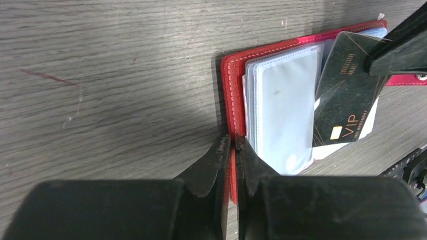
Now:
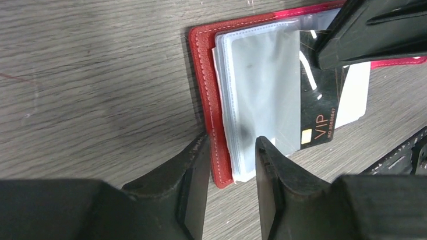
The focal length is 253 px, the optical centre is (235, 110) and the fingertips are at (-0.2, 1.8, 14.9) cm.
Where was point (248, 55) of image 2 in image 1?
[276, 82]
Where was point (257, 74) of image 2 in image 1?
[283, 99]
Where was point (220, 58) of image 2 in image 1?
[250, 86]
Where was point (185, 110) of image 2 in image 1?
[213, 122]
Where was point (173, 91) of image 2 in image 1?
[204, 102]
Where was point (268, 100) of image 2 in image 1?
[290, 123]
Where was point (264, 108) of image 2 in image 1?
[286, 130]
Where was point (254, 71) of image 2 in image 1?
[280, 97]
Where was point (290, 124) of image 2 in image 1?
[305, 140]
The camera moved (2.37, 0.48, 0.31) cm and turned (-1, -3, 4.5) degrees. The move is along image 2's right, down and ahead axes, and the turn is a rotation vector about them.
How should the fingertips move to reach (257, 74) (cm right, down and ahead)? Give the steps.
Same point in image 1: (283, 99)
Lens distortion: small
Corrected for the turn = (283, 99) rotated by (1, 3, -4.5) degrees = (296, 90)
Parallax in x = 296 − 257 = 39 px
Pixels from centre = 296 − 235 = 61 px
Depth = (focal length × move right − pixels from centre × move ahead) ÷ parallax = (253 × 2.37 − 61 × 0.31) ÷ 39 = (599.61 − 18.91) ÷ 39 = 580.7 ÷ 39 = 14.9 cm
Right of the camera = (x − centre x) × depth ÷ focal length = (257 − 235) × 14.9 ÷ 253 = 1.3 cm
Down from the camera = (y − centre y) × depth ÷ focal length = (74 − 110) × 14.9 ÷ 253 = -2.1 cm
From the fingertips = (right, down, depth) − fingertips = (1.3, -2.1, 14.9) − (-0.2, 1.8, 14.9) = (1.5, -3.9, 0.0) cm
Between the fingers? no
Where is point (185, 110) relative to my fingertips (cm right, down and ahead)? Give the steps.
Same point in image 1: (213, 122)
Lens distortion: small
Corrected for the turn = (213, 122) rotated by (1, 3, -4.5) degrees = (227, 119)
Parallax in x = 227 − 185 = 42 px
Pixels from centre = 227 − 235 = -8 px
Depth = (focal length × move right − pixels from centre × move ahead) ÷ parallax = (253 × 2.37 − (-8) × 0.31) ÷ 42 = (599.61 − (-2.48)) ÷ 42 = 602.09 ÷ 42 = 14.3 cm
Right of the camera = (x − centre x) × depth ÷ focal length = (185 − 235) × 14.3 ÷ 253 = -2.8 cm
Down from the camera = (y − centre y) × depth ÷ focal length = (110 − 110) × 14.3 ÷ 253 = 0.0 cm
From the fingertips = (right, down, depth) − fingertips = (-2.8, 0.0, 14.3) − (-0.2, 1.8, 14.9) = (-2.6, -1.8, -0.6) cm
Between the fingers? maybe
